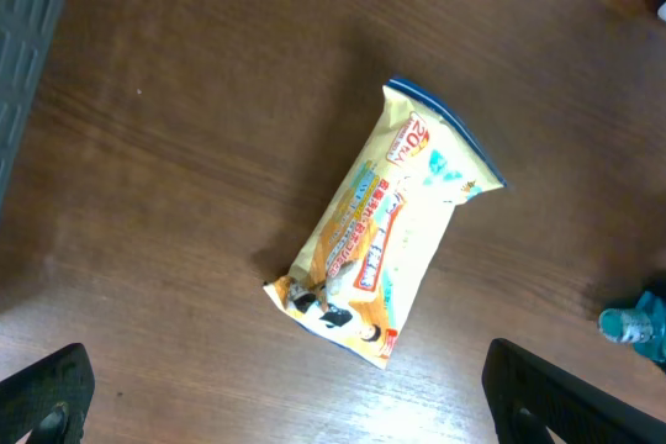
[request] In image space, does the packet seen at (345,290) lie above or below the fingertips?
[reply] Above.
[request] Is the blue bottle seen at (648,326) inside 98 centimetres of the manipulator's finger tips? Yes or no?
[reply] Yes.
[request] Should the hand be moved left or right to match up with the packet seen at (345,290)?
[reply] Right.
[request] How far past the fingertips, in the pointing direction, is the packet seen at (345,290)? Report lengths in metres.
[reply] 0.173 metres.
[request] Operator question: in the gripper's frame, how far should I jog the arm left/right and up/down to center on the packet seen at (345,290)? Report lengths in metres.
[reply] Right 0.041 metres, down 0.103 metres.
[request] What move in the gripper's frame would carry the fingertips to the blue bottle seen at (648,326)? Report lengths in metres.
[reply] Right 0.342 metres, down 0.184 metres, forward 0.227 metres.
